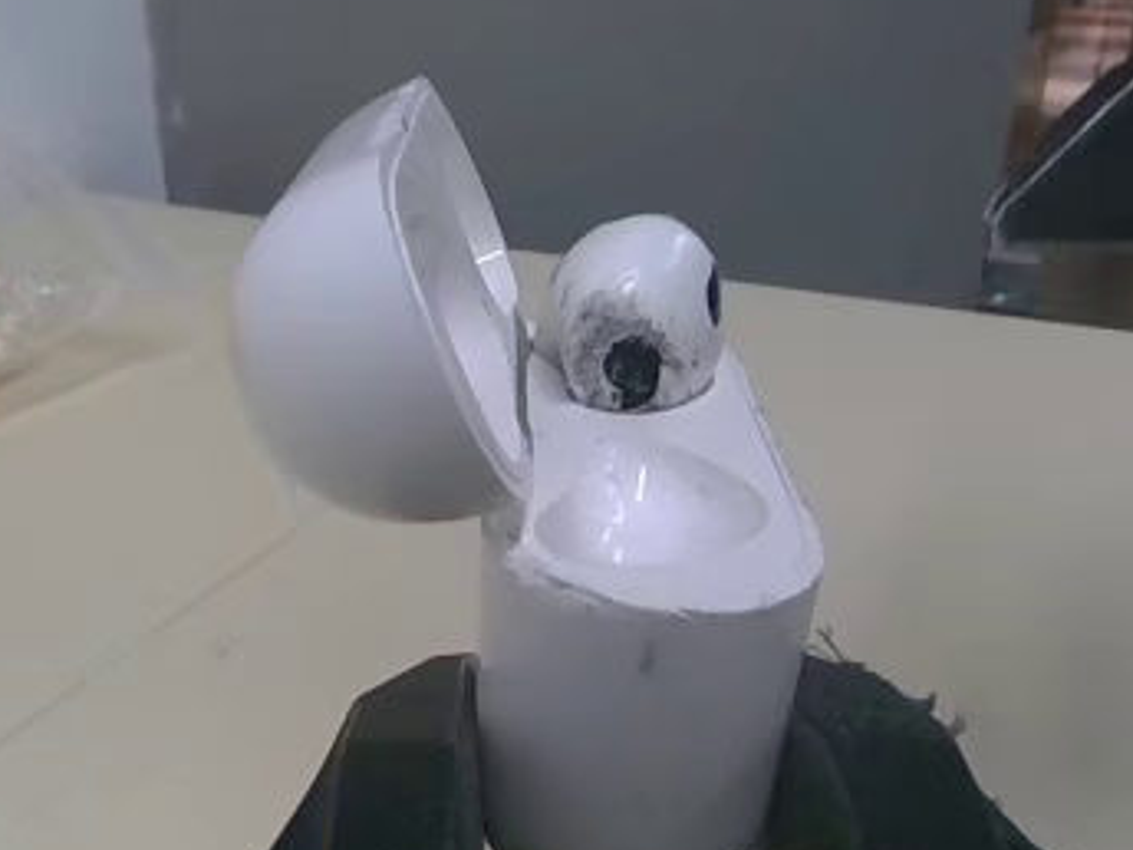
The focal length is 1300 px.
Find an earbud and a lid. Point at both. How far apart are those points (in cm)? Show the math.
Earbud: pixel (634, 291), depth ~ 7.9 cm
Lid: pixel (380, 331), depth ~ 7.0 cm
Difference across the image ~ 1.5 cm
Depth difference = 7.9 - 7.0 = 0.9 cm
Distance = sqrt(difference across the image**2 + depth difference**2) = sqrt(1.5**2 + 0.9**2) = 1.7 cm
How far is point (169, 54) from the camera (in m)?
0.843
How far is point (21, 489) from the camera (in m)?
0.432
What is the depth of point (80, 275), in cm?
50.7
